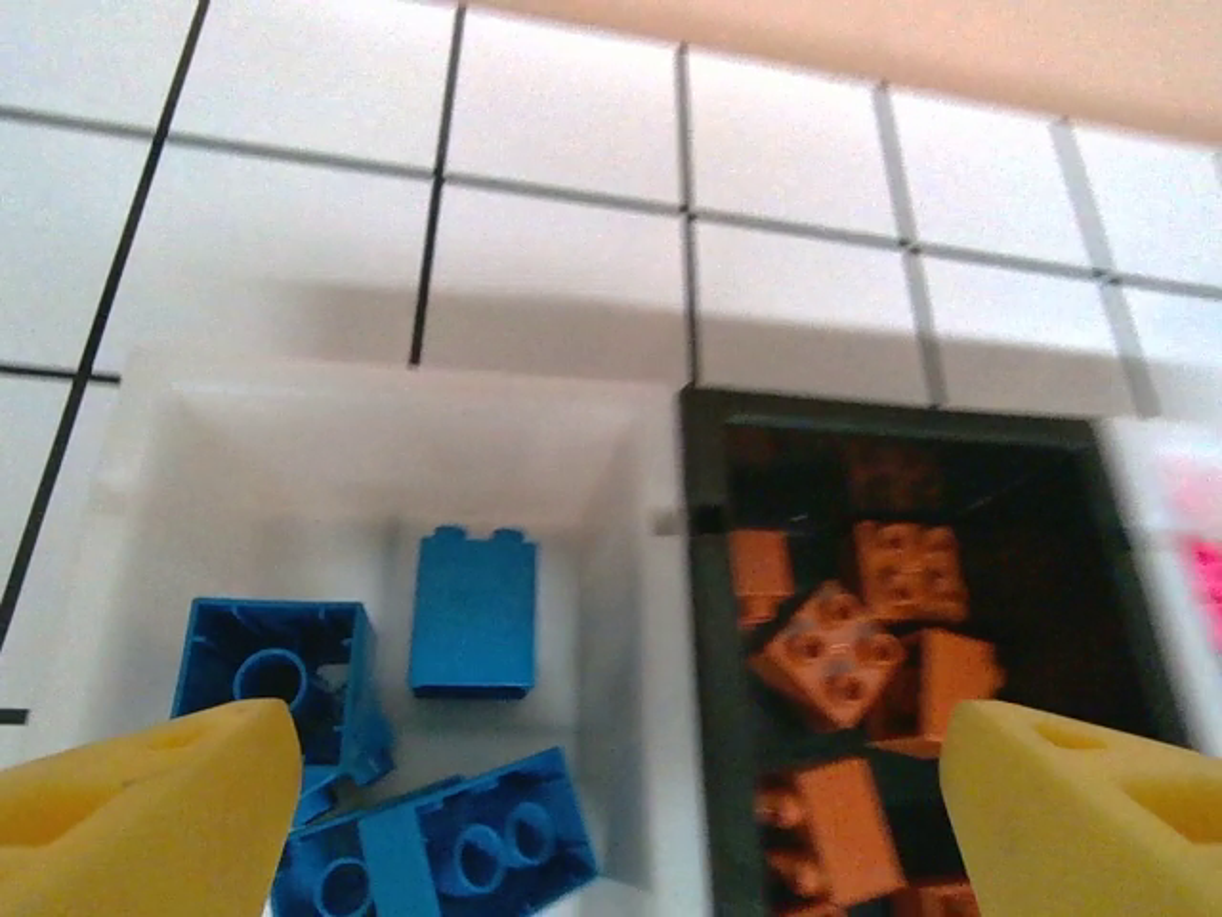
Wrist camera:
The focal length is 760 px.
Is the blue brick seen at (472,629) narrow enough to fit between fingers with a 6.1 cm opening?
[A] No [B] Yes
B
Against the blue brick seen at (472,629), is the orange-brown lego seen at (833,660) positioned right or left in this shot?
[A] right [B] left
A
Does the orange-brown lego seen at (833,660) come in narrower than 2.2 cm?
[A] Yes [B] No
B
